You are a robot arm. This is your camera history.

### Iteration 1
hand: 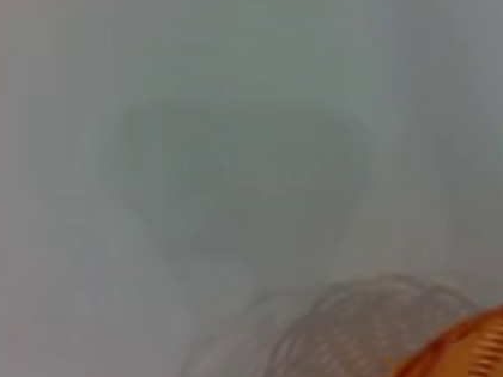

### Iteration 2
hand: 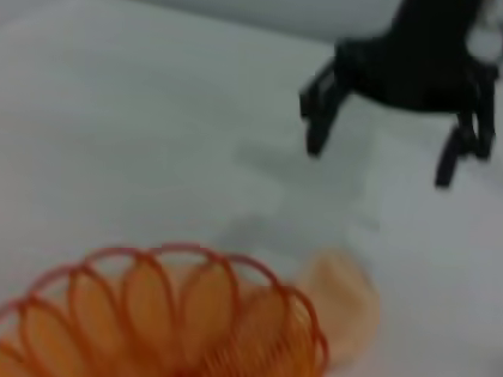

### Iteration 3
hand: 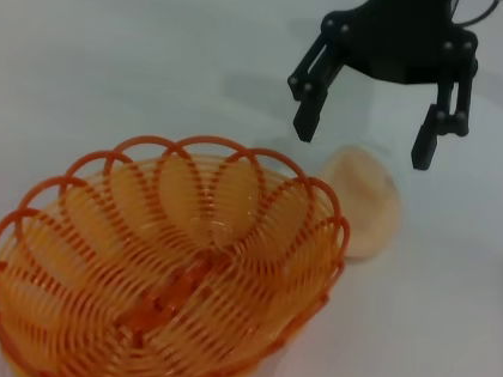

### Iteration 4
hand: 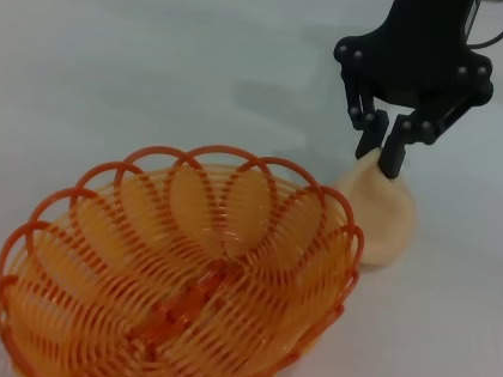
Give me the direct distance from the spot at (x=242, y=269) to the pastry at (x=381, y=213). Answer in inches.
4.1
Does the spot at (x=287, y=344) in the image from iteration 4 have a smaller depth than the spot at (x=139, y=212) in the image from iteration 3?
yes
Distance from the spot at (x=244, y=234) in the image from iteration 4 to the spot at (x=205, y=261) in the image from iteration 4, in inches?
1.1
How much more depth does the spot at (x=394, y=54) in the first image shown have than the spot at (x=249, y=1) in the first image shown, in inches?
2.0
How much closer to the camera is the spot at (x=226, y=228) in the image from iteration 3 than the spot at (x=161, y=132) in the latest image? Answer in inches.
4.2
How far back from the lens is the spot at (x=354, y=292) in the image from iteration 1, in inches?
10.5
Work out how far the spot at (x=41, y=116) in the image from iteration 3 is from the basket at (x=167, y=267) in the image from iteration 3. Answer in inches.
6.9
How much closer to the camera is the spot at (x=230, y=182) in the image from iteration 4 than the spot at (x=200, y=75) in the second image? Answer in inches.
13.7
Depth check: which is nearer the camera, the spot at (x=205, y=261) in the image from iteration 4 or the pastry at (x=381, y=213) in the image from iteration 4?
spot at (x=205, y=261) in the image from iteration 4
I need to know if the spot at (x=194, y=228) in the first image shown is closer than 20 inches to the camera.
yes
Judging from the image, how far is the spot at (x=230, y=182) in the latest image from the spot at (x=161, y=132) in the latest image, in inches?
4.7
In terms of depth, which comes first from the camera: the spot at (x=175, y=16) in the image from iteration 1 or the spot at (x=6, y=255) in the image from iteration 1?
spot at (x=6, y=255) in the image from iteration 1
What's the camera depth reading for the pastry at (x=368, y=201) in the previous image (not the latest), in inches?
17.3
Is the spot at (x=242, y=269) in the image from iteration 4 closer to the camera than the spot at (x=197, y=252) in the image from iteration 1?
no
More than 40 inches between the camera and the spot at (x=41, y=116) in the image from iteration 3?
no
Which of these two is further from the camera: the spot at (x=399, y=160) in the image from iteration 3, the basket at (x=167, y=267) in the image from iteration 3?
spot at (x=399, y=160) in the image from iteration 3
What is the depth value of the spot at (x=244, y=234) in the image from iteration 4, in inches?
14.7
